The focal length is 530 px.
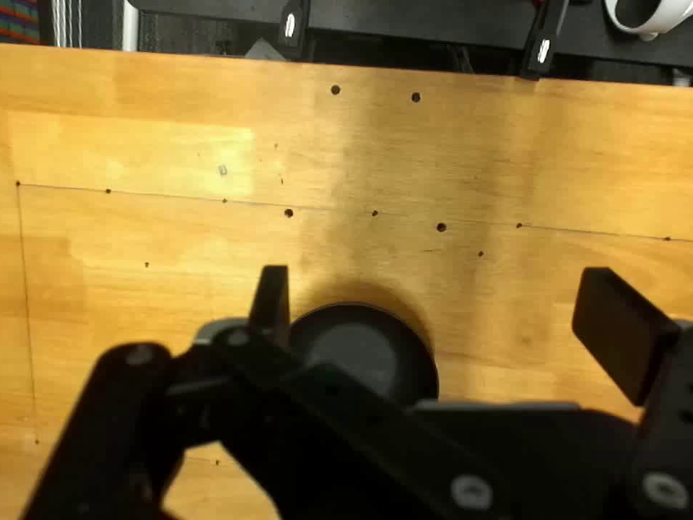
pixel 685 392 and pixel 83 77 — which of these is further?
pixel 83 77

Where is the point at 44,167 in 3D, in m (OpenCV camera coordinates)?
(-0.331, -0.101, 0.577)

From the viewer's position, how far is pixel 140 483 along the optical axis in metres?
0.081

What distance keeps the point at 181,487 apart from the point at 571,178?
1.785 feet

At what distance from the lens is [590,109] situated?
51.8cm

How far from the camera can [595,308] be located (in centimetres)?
15.2

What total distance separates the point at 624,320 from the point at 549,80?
447mm

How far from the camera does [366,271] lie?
55.8cm

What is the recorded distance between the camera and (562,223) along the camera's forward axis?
0.533 meters

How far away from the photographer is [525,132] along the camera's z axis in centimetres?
52.6

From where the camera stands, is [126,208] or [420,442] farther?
[126,208]

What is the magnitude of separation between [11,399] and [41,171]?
0.888 feet

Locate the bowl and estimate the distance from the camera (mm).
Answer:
[372, 354], 559 mm

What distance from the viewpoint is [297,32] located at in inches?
21.02

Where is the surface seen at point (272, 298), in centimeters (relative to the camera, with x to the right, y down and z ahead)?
(-1.9, 1.0, 13.5)

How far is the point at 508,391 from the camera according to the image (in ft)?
1.843

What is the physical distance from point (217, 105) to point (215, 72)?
33 mm

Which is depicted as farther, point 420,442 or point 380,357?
point 380,357
